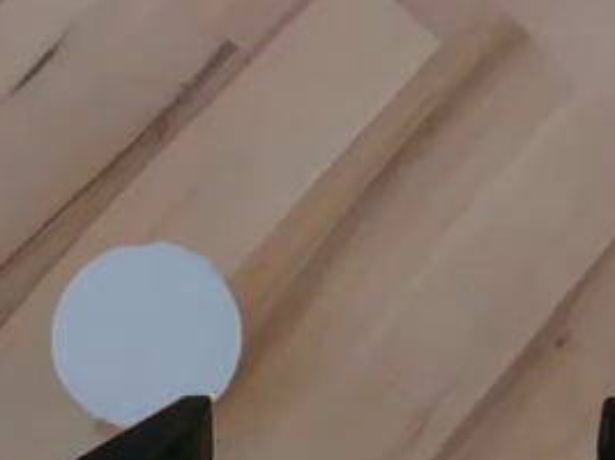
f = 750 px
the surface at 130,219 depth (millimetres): 252
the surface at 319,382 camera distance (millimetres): 251
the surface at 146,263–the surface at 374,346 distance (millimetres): 98
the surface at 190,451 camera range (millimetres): 92
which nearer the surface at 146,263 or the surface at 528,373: surface at 146,263
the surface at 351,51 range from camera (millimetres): 266
